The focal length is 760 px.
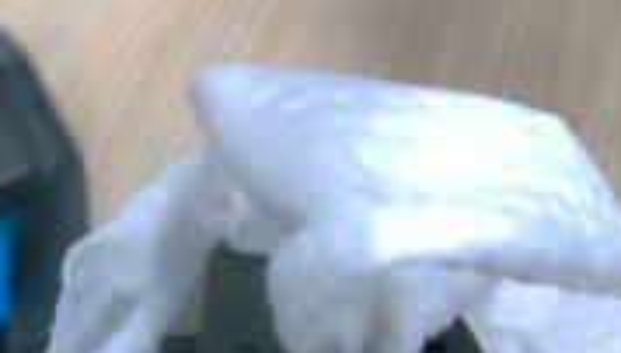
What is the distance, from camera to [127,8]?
0.509 feet

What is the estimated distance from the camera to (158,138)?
0.462 ft

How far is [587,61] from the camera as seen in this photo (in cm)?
18.5

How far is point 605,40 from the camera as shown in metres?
0.19

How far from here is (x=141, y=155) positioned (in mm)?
138

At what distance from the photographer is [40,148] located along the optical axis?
9.7 centimetres

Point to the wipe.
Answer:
[406,197]

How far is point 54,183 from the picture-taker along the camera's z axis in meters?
0.10

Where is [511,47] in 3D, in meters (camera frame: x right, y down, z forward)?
(0.045, -0.029, 0.181)

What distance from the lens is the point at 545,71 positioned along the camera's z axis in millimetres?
180
